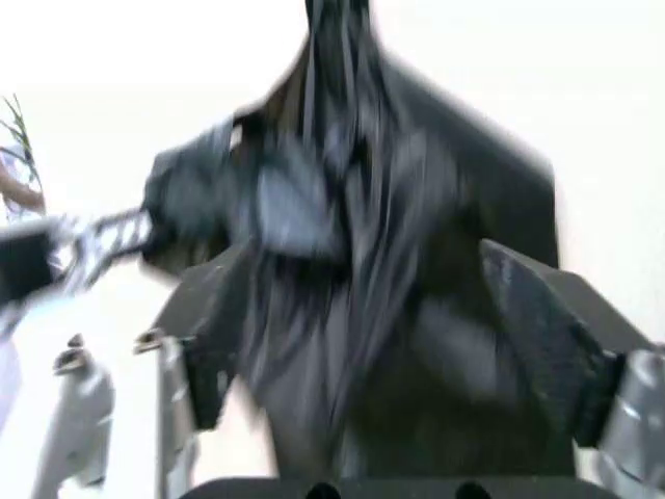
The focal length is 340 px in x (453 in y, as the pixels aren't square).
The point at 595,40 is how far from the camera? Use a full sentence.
The point at 595,40 is at a depth of 0.251m.

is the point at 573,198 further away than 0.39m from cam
No.

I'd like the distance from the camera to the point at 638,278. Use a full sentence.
Looking through the camera, the point at 638,278 is about 0.270m away.

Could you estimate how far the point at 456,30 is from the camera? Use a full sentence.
The range from the camera to the point at 456,30 is 0.282m.

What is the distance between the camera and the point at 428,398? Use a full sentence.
In camera coordinates, the point at 428,398 has a depth of 0.291m.

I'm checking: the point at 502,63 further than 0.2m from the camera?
Yes.

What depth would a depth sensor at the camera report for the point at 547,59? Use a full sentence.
Seen from the camera, the point at 547,59 lies at a depth of 0.264m.

